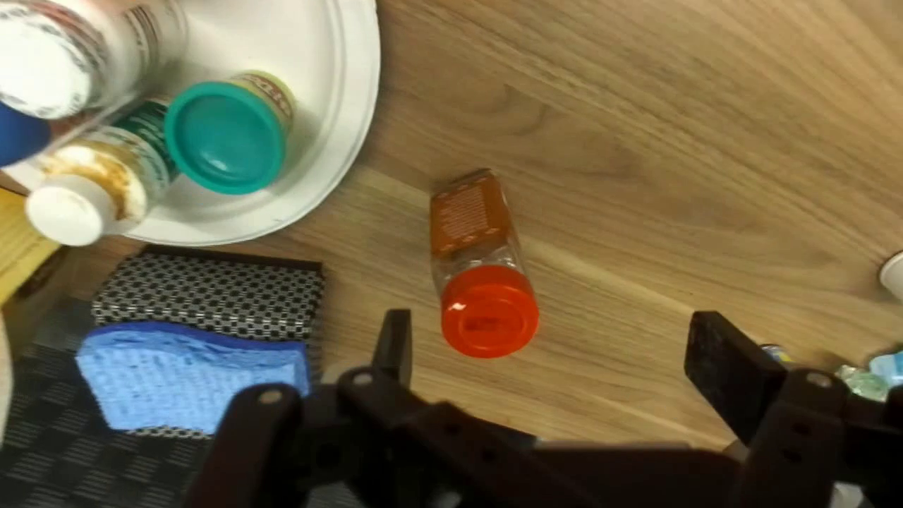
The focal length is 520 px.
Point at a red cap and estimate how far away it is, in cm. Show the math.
Pixel: (489, 311)
Opposite edges: (442, 311), (537, 311)
Apparent size = 537 - 442 = 95 px
Real size ≈ 4.1 cm
Depth = focal length × real size / apparent size = 520 × 4.1 / 95 = 22.4 cm
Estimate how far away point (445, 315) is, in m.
0.23
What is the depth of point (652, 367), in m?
0.41
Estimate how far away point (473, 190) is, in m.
0.28
